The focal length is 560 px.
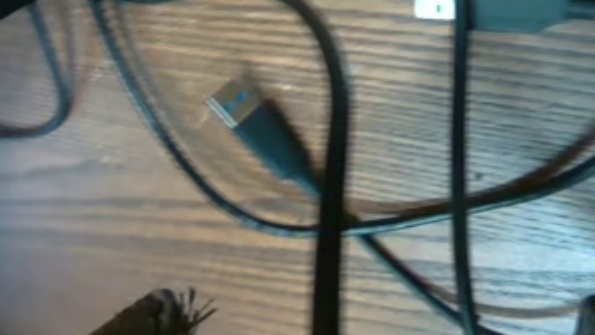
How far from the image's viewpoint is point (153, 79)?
227 millimetres

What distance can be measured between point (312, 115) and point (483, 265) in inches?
3.10

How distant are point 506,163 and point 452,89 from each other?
0.03 meters

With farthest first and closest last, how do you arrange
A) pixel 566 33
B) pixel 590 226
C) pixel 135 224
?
pixel 135 224, pixel 590 226, pixel 566 33

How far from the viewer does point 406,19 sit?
15.9 cm

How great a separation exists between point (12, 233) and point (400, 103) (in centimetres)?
26.4

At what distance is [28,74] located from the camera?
26.7 cm

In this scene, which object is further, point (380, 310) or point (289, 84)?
point (380, 310)

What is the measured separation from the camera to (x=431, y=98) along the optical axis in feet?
0.55

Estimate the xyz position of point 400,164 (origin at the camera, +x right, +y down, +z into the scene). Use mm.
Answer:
(35, -1, 185)

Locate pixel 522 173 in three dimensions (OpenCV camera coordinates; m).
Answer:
(0.069, 0.002, 0.163)

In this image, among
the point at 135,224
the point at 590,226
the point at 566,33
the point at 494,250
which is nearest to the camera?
the point at 566,33

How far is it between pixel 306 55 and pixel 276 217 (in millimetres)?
73

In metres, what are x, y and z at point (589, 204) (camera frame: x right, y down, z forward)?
(0.087, 0.012, 0.156)

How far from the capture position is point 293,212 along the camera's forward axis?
223 mm

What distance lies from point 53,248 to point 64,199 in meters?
0.04

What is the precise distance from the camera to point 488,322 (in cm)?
19.8

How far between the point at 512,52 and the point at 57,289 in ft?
0.99

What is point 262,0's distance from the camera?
18.2 centimetres

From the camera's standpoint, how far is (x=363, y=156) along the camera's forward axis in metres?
0.19

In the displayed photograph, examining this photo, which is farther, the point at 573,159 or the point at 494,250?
the point at 494,250

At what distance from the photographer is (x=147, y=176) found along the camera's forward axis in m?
0.26

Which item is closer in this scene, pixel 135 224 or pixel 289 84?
pixel 289 84
